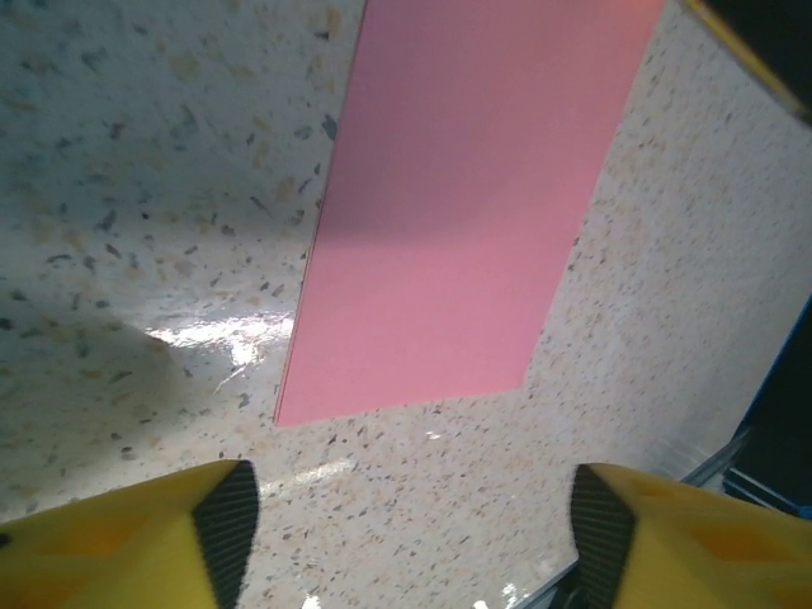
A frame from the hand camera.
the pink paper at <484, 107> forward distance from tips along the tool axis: 5.9 centimetres
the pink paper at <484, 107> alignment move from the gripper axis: 1.6 centimetres to the right, then 6.1 centimetres up
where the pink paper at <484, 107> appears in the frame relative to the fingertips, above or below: above
